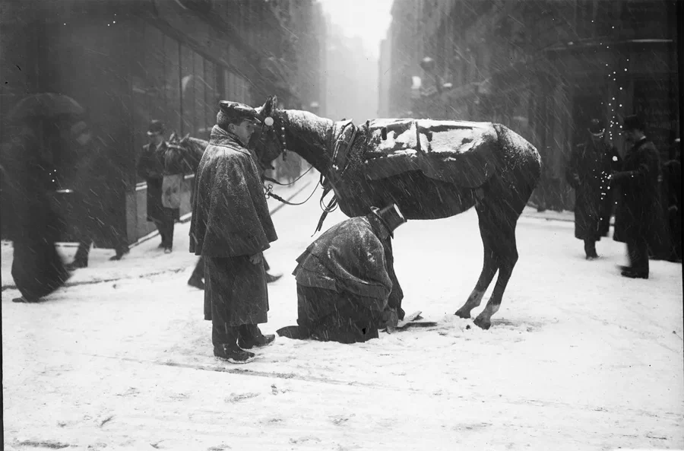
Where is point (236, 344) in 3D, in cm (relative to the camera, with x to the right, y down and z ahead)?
(-77, 88, 468)

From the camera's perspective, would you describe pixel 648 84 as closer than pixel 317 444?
No

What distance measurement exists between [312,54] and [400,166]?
6.93 feet

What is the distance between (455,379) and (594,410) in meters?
0.87

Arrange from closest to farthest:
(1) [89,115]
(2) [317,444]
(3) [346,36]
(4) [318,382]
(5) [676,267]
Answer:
(2) [317,444], (4) [318,382], (3) [346,36], (5) [676,267], (1) [89,115]

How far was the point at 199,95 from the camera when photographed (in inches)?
362

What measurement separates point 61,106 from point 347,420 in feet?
16.0

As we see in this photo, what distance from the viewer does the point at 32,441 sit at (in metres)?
3.19

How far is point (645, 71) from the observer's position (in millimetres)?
4840

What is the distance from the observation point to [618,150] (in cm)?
675

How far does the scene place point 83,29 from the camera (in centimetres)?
758

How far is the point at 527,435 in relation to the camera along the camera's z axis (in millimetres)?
3174

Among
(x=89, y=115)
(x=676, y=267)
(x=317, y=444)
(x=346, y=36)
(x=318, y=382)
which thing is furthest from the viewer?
(x=89, y=115)

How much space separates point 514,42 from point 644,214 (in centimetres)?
273

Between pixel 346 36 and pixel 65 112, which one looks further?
pixel 65 112

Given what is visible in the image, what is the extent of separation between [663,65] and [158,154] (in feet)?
20.7

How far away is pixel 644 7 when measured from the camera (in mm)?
5305

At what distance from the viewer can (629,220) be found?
6695 millimetres

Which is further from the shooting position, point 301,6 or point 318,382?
point 301,6

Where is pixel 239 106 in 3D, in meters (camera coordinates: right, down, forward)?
(-0.72, -0.85, 4.52)

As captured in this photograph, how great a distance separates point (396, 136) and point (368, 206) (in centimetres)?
62

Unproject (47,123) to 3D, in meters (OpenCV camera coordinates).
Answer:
(-2.81, -0.97, 6.07)

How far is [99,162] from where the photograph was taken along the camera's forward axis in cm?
852
